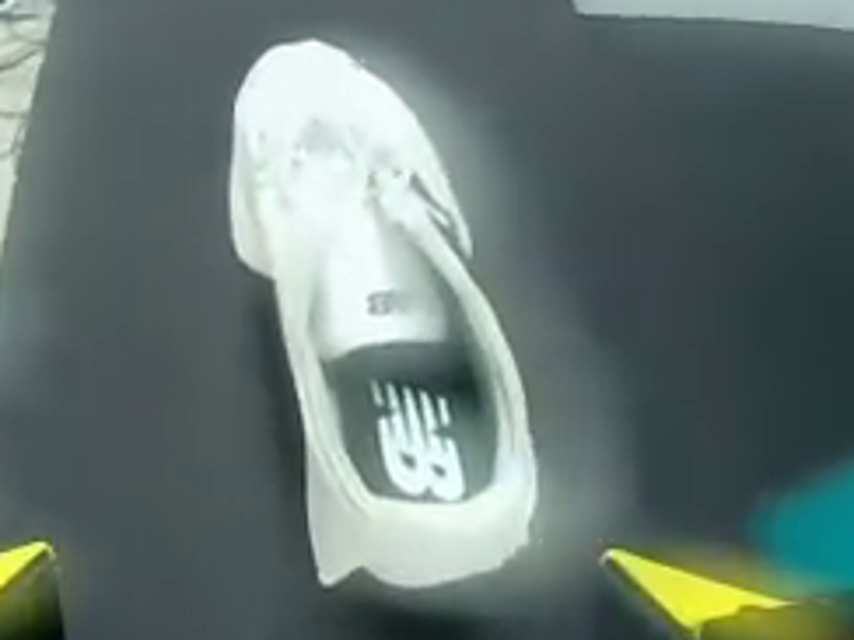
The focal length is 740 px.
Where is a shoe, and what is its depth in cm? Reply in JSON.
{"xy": [341, 197], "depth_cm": 30.1}
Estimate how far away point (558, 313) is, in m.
0.361
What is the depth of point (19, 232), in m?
0.398
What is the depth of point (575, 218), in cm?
38.6
